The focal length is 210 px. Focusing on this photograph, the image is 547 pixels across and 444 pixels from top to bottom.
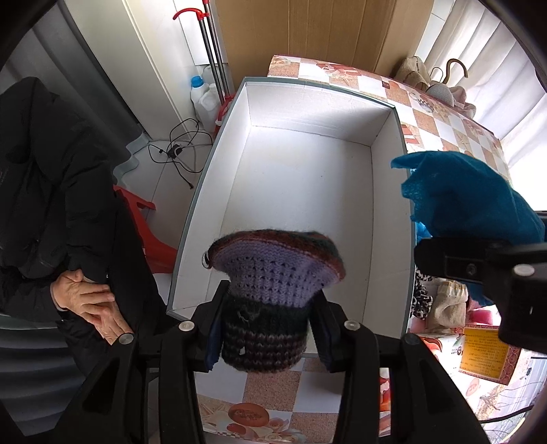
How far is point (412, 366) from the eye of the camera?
0.158ft

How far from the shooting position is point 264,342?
0.242ft

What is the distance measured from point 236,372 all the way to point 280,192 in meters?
0.243

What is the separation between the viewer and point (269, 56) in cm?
59.4

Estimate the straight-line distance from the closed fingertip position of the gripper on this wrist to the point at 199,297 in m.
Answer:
0.125

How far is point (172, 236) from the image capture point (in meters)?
0.868

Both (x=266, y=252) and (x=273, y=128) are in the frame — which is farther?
(x=273, y=128)

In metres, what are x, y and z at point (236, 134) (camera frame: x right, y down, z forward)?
(-0.041, -0.127, 0.248)

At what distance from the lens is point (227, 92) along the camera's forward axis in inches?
27.89

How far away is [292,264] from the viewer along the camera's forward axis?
0.080 m

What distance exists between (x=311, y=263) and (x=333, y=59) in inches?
28.76

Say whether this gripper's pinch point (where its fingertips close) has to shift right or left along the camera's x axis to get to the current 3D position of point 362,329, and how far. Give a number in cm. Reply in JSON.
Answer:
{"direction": "right", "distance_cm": 3.8}

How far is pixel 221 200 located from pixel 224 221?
32 millimetres

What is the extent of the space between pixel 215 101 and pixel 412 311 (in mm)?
994

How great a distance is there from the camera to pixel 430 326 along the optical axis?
0.213 m

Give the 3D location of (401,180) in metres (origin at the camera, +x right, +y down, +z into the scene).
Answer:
(0.144, -0.056, 0.190)

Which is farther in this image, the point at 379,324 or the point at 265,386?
the point at 265,386

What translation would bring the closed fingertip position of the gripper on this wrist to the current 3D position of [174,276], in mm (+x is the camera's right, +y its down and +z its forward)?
(-77, 1, 28)

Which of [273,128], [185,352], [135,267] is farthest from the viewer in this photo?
[135,267]

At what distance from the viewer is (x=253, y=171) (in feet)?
0.948

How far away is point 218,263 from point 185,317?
0.087 m

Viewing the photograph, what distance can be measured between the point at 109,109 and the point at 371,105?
105.1 centimetres

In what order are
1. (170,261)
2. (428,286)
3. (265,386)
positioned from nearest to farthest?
(265,386)
(428,286)
(170,261)

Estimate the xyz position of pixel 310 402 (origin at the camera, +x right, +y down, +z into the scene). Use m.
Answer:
(0.055, 0.218, 0.201)

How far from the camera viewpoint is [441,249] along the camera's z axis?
6.3 centimetres

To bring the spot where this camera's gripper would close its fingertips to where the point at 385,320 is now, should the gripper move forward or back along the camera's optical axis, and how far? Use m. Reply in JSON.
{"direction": "forward", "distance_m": 0.044}

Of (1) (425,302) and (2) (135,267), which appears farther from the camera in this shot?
(2) (135,267)
